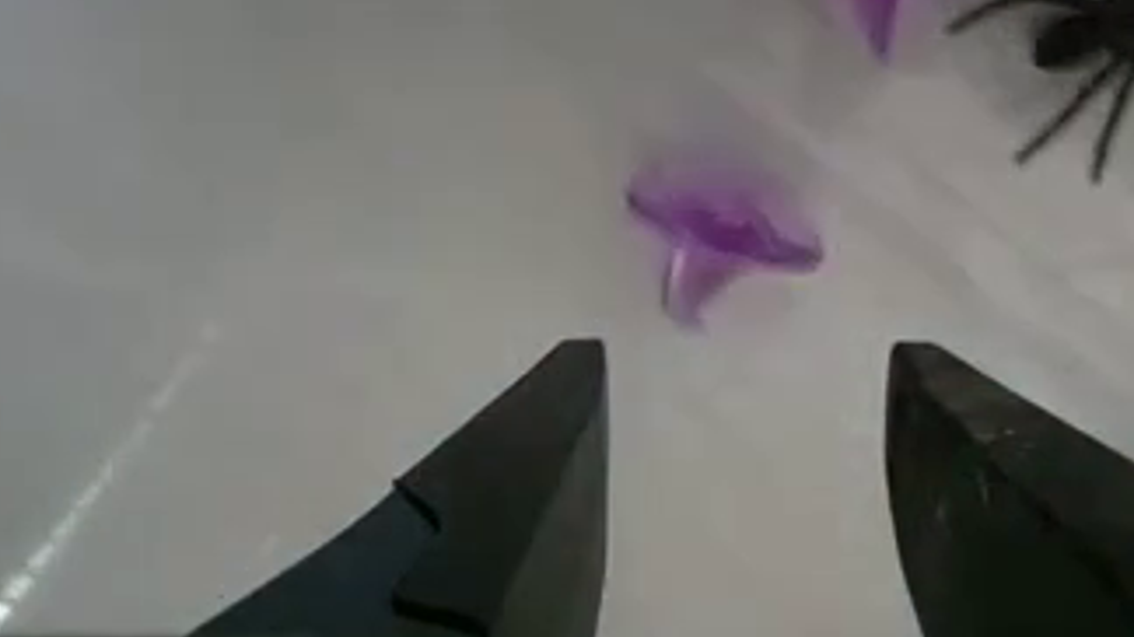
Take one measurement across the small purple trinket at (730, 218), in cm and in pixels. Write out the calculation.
True size ≈ 1.6 cm
Endpoints: (665, 249), (785, 193)
Size in the image = sqrt((785 - 665)^2 + (249 - 193)^2) = 132 px
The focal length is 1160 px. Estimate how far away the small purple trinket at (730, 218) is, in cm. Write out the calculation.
Depth = focal length * true size / size in the image = 1160 * 1.6 / 132 = 14.1 cm
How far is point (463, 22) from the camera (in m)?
0.130
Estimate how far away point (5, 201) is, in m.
0.142
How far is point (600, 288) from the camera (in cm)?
14.6
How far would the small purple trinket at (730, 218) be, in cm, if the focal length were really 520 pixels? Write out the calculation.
Depth = focal length * true size / size in the image = 520 * 1.6 / 132 = 6.3 cm
